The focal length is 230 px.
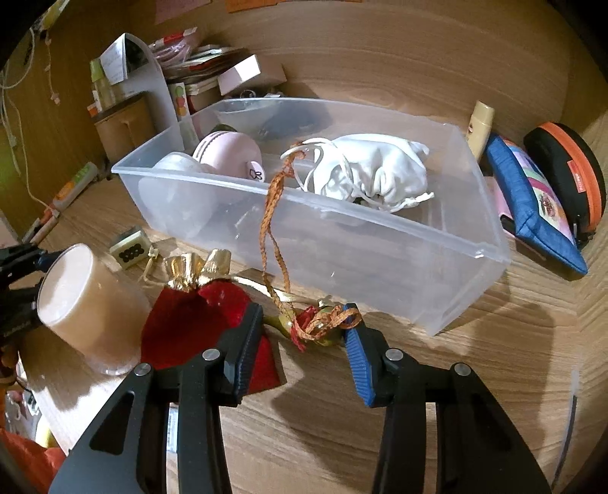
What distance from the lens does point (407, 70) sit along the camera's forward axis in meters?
0.22

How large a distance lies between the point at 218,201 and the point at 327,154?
0.263 ft

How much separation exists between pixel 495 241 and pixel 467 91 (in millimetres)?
289

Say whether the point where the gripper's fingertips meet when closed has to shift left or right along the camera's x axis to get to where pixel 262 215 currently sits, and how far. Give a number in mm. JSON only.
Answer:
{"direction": "left", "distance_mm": 19}

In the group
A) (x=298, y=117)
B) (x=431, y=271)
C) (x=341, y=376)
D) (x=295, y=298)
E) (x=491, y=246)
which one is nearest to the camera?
(x=491, y=246)

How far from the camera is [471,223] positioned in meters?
0.10

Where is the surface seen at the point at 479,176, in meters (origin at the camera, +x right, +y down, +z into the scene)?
(0.102, -0.044, 0.099)

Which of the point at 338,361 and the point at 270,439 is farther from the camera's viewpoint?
the point at 338,361

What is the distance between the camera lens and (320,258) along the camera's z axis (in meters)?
0.12

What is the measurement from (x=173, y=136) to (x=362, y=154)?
0.18 m

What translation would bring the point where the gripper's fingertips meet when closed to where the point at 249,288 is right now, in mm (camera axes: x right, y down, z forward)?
(-34, -13, 20)

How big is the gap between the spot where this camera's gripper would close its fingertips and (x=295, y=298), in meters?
0.02

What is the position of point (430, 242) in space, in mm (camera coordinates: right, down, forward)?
(48, -4, 77)

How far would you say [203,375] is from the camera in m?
0.06

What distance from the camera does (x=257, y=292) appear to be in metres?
0.15

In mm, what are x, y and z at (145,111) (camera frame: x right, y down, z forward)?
(-224, -206, 239)

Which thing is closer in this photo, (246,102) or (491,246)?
(491,246)

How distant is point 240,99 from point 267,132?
0.173ft

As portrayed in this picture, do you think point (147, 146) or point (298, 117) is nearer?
point (147, 146)

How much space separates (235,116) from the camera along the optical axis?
0.790ft

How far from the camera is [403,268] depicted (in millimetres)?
97

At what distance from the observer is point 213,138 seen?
164mm

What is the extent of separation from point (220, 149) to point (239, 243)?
79mm

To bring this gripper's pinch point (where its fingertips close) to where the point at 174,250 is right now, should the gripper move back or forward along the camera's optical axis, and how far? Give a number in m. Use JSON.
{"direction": "forward", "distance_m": 0.048}

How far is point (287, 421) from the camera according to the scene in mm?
99

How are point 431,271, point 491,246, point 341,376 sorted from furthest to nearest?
point 341,376
point 431,271
point 491,246

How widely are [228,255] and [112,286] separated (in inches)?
3.19
